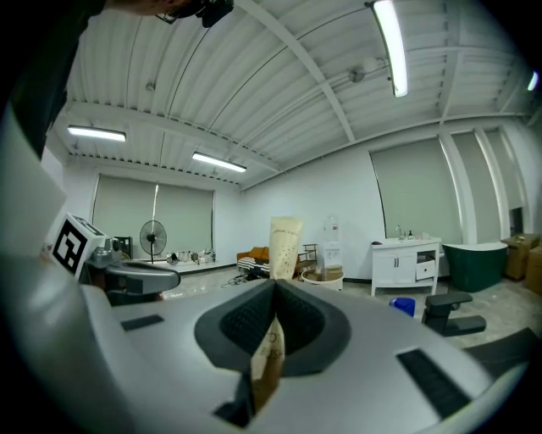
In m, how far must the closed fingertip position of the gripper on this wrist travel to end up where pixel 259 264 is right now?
3.058

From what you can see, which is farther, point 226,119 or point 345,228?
point 345,228

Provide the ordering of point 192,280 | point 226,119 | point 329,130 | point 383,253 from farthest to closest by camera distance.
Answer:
point 192,280 → point 329,130 → point 226,119 → point 383,253

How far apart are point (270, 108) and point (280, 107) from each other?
158 millimetres

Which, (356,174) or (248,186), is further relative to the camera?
(248,186)

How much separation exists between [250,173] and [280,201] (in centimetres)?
137.7

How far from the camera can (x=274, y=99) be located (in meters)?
1.479

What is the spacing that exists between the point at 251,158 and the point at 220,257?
315.2 centimetres

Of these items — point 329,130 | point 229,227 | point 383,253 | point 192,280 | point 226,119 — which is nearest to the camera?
point 383,253

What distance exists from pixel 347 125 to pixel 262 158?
1.978 m

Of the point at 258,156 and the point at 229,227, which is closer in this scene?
the point at 258,156

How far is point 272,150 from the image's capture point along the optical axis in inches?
109.83

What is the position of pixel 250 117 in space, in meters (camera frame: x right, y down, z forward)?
(-0.403, -1.632, 1.794)

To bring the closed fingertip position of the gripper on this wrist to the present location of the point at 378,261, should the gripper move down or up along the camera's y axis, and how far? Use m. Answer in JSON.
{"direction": "down", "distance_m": 0.618}

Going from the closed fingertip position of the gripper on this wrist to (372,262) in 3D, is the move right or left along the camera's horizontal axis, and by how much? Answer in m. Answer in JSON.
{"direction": "right", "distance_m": 1.807}

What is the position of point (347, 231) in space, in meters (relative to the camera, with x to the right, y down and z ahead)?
(1.451, 0.319, 2.329)

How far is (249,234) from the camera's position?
433.1 centimetres

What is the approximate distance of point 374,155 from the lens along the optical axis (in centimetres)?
205.0

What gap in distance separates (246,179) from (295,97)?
3197 millimetres

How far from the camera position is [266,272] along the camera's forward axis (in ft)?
8.844

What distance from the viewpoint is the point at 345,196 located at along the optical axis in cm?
240.5

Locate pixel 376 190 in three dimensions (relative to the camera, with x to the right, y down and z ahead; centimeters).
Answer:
(191.5, -48.0, 200.9)

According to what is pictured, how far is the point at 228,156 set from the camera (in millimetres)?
2755

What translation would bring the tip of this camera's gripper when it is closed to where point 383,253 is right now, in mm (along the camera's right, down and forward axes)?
(1575, 497, 1371)

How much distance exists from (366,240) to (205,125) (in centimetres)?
358.3

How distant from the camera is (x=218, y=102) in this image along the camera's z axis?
1.412 m

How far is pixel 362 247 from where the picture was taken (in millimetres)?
2108
